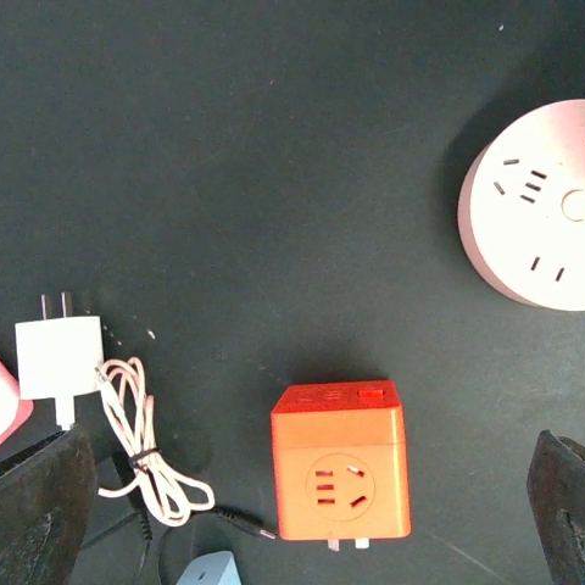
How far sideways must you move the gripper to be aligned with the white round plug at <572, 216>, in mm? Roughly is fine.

About 123mm to the right, I think.

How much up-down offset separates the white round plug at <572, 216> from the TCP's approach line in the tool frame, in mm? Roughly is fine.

Jog 8mm up.

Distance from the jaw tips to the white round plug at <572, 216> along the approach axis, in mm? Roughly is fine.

Something like 150mm.

